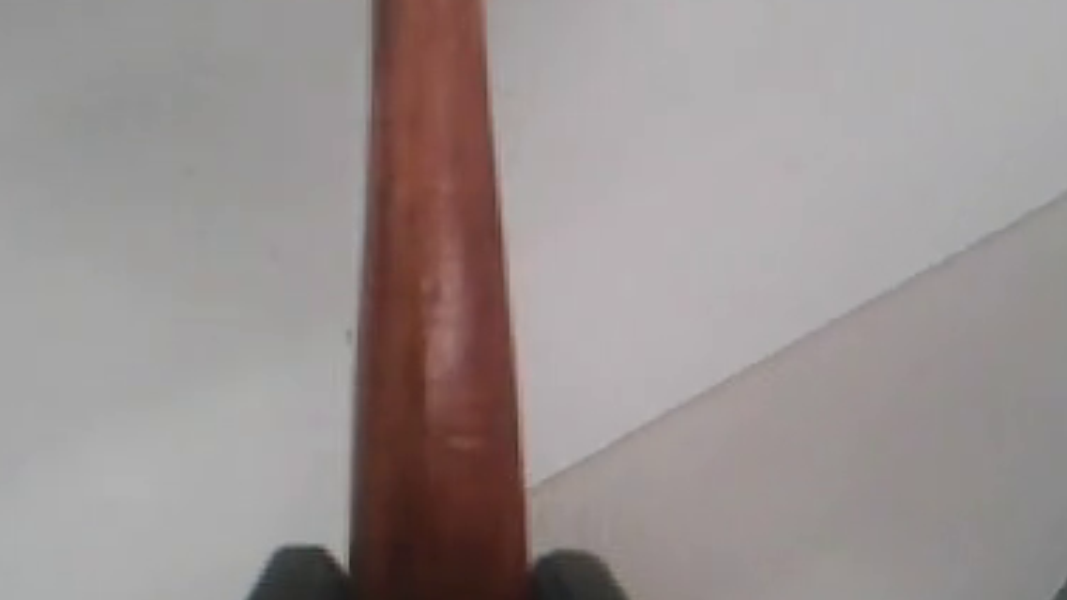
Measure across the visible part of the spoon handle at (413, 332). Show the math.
Real size ≈ 1.3 cm
Edges: (358, 332), (510, 332)
Size in pixels = 510 − 358 = 152 px
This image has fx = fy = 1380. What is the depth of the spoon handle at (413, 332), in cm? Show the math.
Distance from the camera = focal length × real size ÷ size in pixels = 1380 × 1.3 ÷ 152 = 11.8 cm
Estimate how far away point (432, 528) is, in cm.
11.0
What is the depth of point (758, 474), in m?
0.537
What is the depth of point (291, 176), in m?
0.291
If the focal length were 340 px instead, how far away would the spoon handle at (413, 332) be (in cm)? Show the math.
Distance from the camera = focal length × real size ÷ size in pixels = 340 × 1.3 ÷ 152 = 2.9 cm
